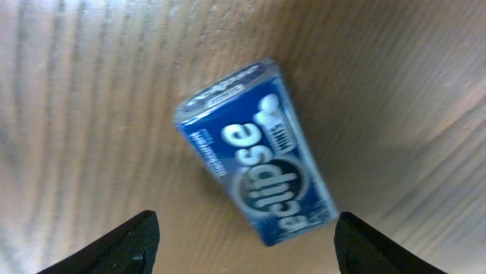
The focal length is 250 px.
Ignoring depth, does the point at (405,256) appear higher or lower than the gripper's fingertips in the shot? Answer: In the shot, the point at (405,256) appears lower than the gripper's fingertips.
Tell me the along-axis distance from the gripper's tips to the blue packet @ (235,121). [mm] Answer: The blue packet @ (235,121) is 6 millimetres ahead.
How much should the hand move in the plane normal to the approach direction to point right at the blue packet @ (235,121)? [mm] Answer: Go 2 millimetres left and 41 millimetres up.
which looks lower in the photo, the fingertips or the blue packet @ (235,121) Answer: The fingertips are lower in the photo.
